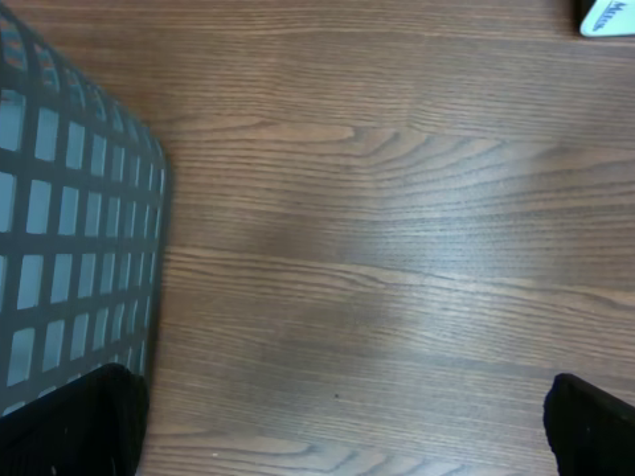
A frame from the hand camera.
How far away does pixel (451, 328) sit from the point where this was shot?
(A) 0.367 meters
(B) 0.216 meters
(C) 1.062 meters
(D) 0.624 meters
(A) 0.367 meters
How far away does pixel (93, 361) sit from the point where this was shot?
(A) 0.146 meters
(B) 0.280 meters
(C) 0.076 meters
(B) 0.280 meters
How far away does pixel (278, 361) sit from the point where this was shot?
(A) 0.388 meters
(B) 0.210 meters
(A) 0.388 meters
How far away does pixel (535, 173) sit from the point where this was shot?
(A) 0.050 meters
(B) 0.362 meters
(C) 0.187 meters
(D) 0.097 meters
(B) 0.362 meters
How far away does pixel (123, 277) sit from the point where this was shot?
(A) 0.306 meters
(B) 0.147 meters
(A) 0.306 meters
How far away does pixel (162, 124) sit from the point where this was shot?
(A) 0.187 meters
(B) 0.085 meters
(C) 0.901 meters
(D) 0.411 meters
(D) 0.411 meters
